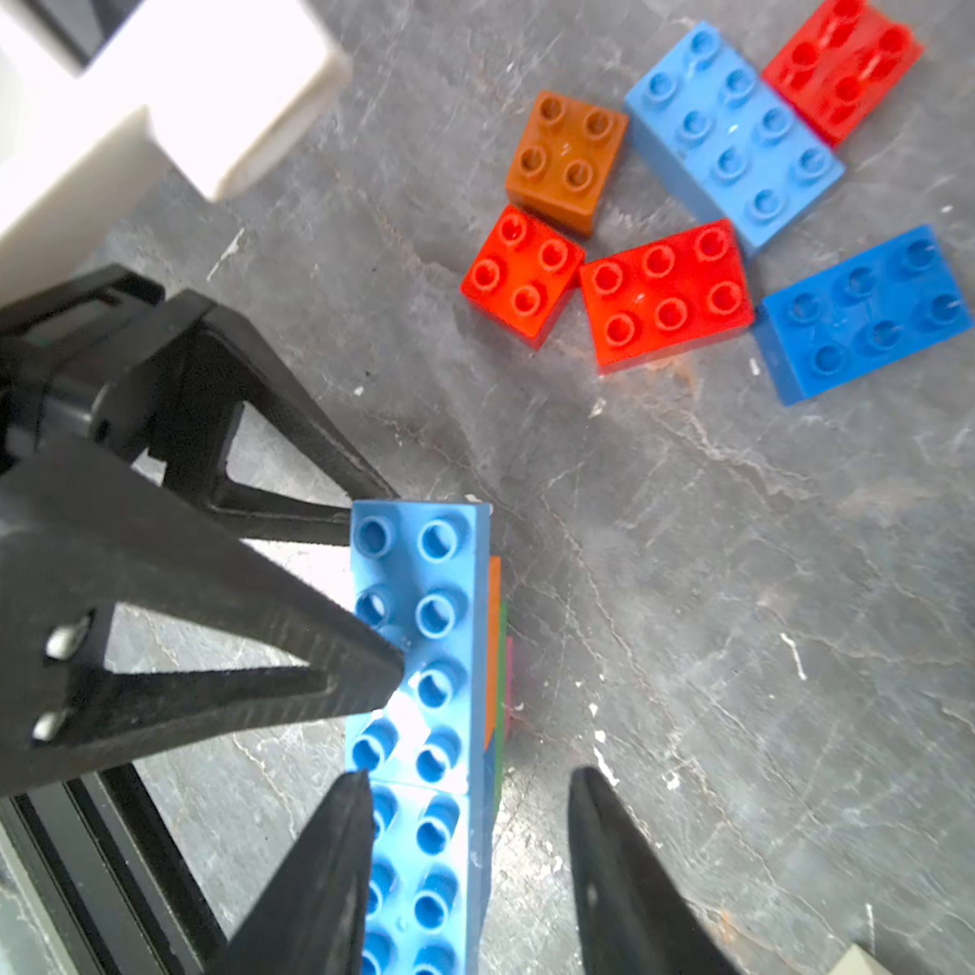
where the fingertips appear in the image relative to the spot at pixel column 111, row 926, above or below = Above.
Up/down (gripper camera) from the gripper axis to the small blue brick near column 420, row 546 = Up.
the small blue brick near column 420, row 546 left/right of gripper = Left.
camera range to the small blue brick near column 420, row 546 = 12.7 centimeters.
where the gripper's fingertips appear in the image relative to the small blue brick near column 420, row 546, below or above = Below.
